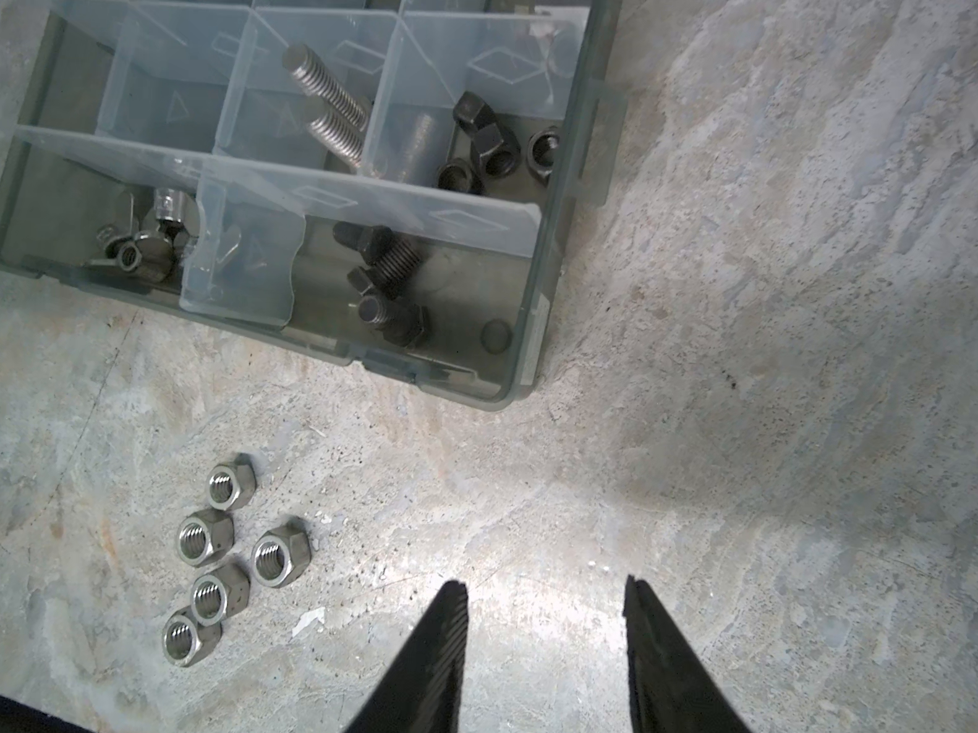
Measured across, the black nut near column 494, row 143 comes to 0.022 m.
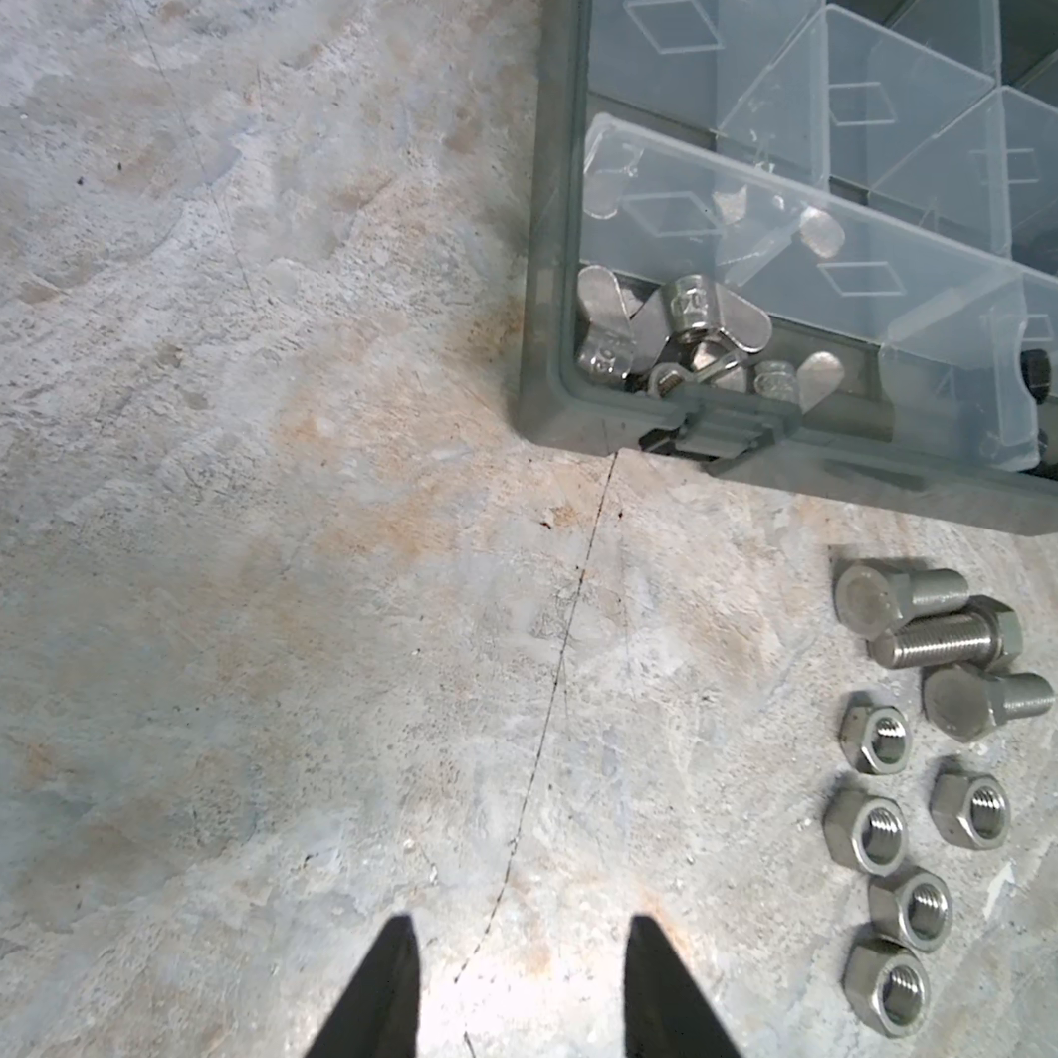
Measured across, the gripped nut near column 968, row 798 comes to 0.029 m.
